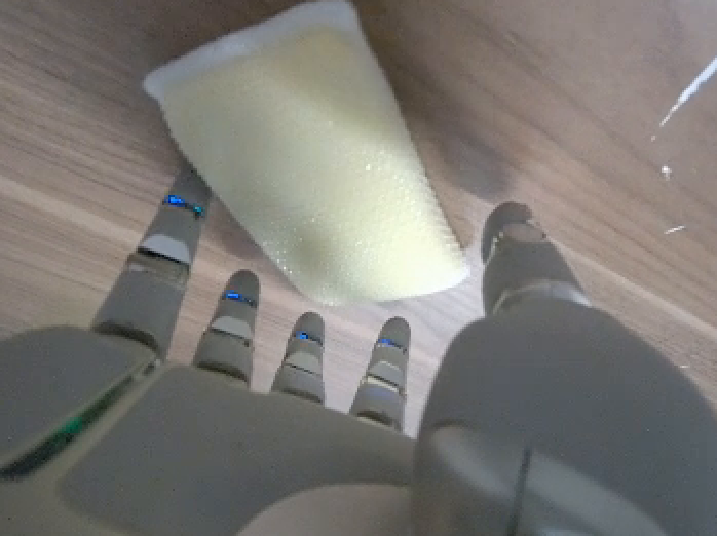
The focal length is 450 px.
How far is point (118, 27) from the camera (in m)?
0.14
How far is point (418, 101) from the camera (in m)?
0.14
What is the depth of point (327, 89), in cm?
12.6
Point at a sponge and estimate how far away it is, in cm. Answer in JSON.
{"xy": [323, 152], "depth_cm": 14.1}
